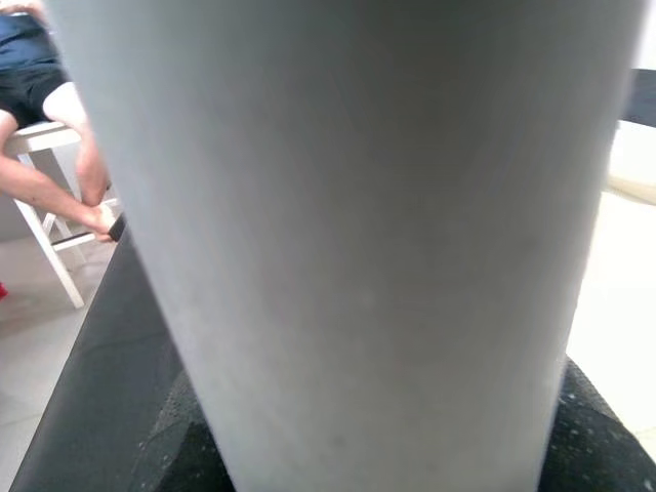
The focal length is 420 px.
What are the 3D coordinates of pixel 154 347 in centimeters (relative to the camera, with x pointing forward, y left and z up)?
(31.4, 13.1, -8.1)

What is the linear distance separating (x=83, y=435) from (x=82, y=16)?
0.952 feet

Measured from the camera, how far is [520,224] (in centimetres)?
4.6

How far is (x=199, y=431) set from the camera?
0.06m

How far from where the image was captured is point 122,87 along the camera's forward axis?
1.68 inches

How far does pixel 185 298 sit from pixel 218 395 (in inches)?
0.66

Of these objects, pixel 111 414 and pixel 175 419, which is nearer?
pixel 175 419

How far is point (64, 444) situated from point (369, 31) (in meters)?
0.31

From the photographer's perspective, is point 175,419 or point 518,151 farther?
point 175,419

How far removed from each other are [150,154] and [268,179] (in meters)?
0.01

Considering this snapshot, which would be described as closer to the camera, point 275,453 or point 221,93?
point 221,93

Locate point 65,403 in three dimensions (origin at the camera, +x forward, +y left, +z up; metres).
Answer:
(0.281, 0.179, -0.110)

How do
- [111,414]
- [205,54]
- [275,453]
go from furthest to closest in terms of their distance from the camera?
1. [111,414]
2. [275,453]
3. [205,54]

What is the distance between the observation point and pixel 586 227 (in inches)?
1.98

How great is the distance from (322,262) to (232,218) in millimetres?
11

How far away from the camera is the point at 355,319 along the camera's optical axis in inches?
1.94

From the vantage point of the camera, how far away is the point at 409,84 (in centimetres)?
3.8

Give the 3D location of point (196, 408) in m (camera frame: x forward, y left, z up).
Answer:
(0.066, 0.021, -0.027)

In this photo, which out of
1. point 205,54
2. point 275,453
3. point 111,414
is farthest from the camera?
point 111,414

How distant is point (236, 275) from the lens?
4.9 centimetres

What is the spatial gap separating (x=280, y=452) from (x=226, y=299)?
1.04 inches

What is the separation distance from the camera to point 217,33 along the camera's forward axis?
0.125 feet

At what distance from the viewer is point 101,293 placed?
385 mm
